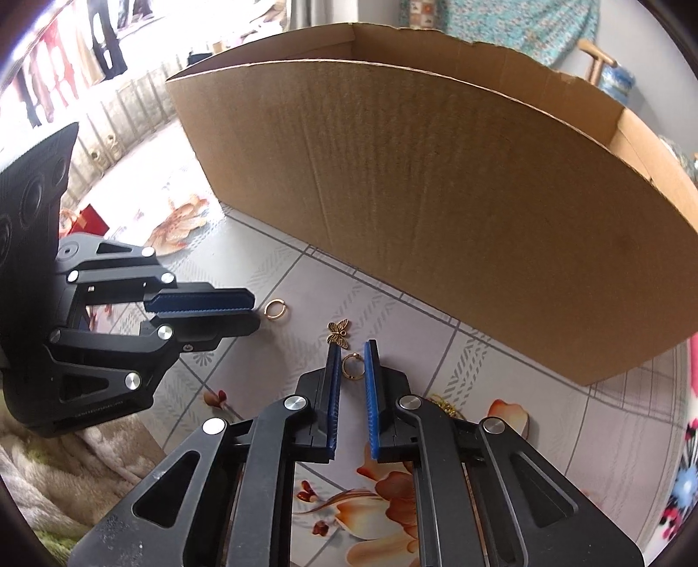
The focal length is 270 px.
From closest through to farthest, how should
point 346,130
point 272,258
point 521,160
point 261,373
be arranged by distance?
point 521,160 → point 346,130 → point 261,373 → point 272,258

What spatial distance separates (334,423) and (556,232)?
0.094m

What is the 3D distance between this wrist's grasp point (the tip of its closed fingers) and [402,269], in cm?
5.1

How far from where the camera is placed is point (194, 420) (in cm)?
11.4

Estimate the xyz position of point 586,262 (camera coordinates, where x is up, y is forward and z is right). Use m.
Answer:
(0.008, 0.065, 0.077)

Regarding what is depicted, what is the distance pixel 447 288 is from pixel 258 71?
0.425 ft

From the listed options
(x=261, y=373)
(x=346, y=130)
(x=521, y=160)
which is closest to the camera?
(x=521, y=160)

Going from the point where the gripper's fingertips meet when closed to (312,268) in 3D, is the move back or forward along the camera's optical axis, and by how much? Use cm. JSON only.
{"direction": "forward", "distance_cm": 3.0}

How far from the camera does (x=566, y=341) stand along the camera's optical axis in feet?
0.316

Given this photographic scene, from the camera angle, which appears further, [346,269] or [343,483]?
[346,269]

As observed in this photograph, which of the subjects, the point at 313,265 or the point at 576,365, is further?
the point at 313,265

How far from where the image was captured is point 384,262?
137mm

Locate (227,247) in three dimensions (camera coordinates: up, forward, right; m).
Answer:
(0.028, 0.171, -0.091)

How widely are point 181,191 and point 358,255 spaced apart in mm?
201

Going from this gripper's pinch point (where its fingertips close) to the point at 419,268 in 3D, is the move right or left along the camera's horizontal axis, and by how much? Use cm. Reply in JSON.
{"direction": "right", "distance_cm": 2.8}

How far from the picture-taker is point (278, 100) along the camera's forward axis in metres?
0.086

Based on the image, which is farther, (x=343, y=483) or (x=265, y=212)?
(x=265, y=212)

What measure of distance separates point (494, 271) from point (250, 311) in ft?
0.392

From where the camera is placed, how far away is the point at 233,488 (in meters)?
0.052

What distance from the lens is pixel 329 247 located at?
157 millimetres

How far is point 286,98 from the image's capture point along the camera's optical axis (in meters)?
0.084

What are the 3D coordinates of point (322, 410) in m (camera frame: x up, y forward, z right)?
(-0.039, 0.079, -0.011)

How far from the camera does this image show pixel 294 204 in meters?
0.143

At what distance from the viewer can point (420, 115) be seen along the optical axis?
0.065 metres

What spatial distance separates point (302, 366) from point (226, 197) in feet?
0.472

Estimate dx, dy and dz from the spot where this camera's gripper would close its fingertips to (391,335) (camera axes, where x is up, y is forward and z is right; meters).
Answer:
(0.012, 0.007, 0.016)
